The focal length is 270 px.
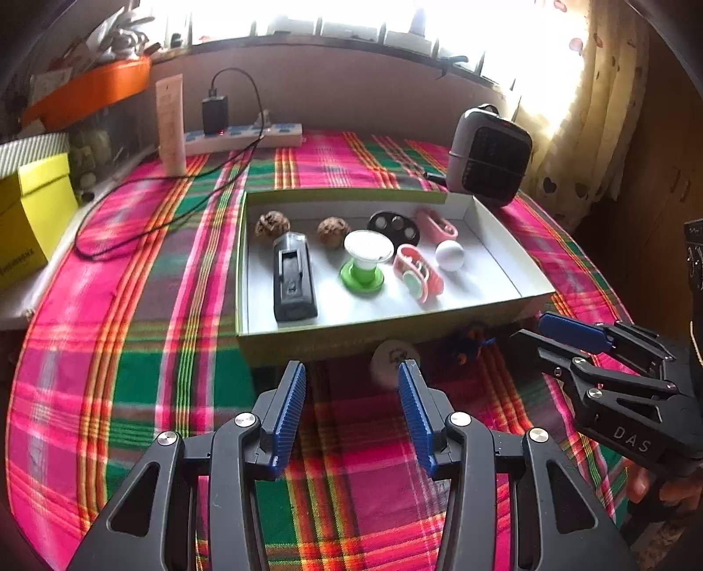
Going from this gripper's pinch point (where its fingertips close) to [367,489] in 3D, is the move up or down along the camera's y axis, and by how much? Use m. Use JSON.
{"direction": "down", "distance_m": 0.062}

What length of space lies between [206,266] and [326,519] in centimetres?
19.2

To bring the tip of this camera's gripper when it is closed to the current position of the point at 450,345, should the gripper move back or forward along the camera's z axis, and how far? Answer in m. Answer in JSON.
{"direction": "forward", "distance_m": 0.039}

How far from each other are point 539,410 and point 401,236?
0.588 ft

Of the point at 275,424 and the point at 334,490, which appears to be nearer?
the point at 275,424

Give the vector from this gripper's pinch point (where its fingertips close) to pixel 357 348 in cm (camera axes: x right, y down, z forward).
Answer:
(0.4, -0.6, 2.3)

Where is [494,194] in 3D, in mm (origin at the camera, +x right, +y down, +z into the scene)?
(202, -147, 325)

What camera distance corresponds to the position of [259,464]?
0.210 feet

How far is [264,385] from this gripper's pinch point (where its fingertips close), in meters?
0.05

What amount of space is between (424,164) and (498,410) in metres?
0.41

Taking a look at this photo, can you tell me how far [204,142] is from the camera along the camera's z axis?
0.34 m

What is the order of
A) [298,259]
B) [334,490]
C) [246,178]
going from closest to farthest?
[334,490]
[298,259]
[246,178]

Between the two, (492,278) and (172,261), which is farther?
(492,278)

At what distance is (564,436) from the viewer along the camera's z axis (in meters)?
0.14

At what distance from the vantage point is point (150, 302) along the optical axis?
162mm

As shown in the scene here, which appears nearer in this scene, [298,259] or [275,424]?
[275,424]

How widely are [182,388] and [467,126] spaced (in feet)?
1.28

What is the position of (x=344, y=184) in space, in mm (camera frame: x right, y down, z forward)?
(-9, -138, 311)

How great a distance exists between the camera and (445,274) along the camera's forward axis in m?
0.23

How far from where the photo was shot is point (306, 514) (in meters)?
0.10

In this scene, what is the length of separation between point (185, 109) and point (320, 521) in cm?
67.8

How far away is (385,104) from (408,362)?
0.61m

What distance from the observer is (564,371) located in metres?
0.10

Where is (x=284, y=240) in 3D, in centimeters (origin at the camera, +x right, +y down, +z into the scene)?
(-4.8, -4.1, 18.9)

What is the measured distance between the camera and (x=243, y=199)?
0.648 feet

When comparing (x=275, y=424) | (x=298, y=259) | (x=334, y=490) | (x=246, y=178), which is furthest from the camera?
(x=246, y=178)

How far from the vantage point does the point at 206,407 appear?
4.99 inches
